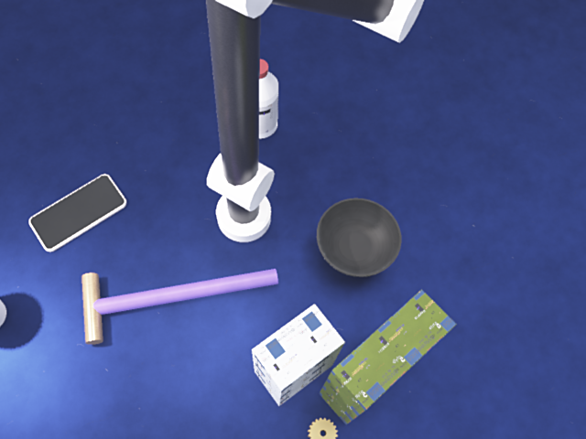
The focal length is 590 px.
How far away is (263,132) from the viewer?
1.065m

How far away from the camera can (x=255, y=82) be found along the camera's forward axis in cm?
66.0

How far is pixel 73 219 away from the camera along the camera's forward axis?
99.4 cm

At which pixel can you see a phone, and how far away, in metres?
(77, 212), 0.999 metres

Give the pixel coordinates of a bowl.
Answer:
[358, 237]

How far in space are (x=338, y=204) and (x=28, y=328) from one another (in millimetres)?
538

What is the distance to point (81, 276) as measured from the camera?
94.1cm

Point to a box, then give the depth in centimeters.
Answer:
(297, 354), 75.9 centimeters

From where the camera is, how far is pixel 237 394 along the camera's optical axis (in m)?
0.896

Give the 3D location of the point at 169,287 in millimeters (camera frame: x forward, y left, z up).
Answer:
(938, 197, -109)

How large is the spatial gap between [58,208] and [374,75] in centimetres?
63.6

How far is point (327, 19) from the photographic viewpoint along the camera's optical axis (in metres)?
1.202

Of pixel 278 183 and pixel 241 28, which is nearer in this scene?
pixel 241 28

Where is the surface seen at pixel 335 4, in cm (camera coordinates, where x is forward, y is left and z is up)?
(64.1, -4.6, 23.2)

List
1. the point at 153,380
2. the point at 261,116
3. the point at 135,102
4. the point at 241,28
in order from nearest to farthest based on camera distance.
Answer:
the point at 241,28
the point at 153,380
the point at 261,116
the point at 135,102

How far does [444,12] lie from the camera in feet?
4.001

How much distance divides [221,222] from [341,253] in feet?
0.677

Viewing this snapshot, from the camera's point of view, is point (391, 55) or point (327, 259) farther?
point (391, 55)

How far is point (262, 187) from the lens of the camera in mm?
868

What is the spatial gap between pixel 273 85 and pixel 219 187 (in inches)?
8.70
